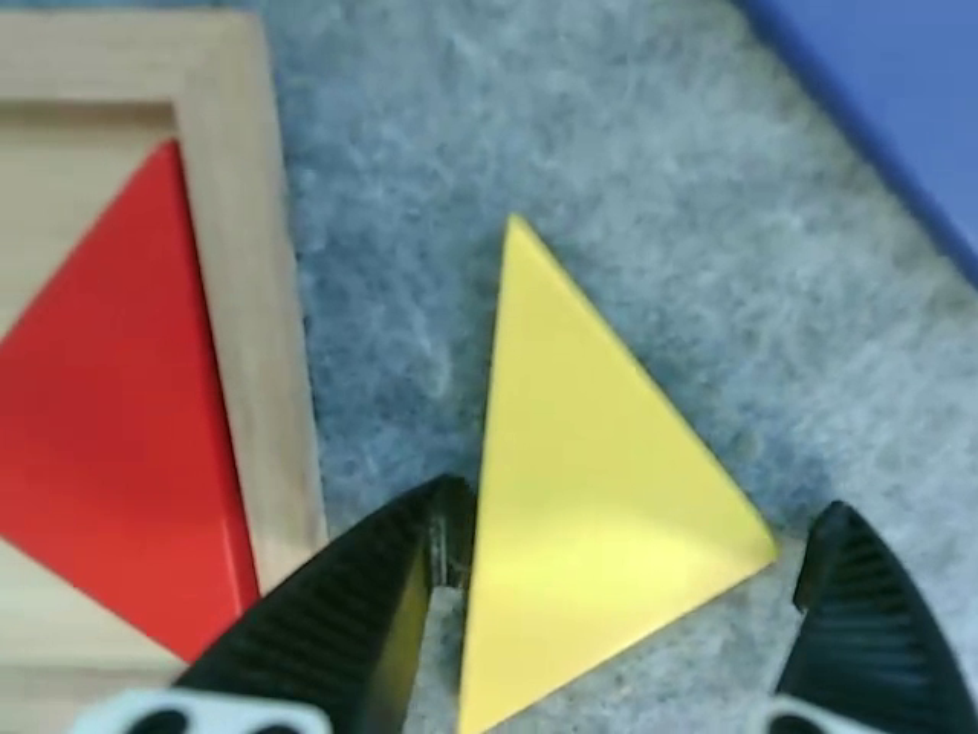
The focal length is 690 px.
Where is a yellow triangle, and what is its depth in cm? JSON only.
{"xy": [616, 526], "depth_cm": 11.0}
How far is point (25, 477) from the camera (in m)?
0.10
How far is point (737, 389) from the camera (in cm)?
10.8
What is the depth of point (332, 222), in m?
0.10
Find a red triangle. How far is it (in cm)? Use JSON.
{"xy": [119, 496], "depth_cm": 10.6}
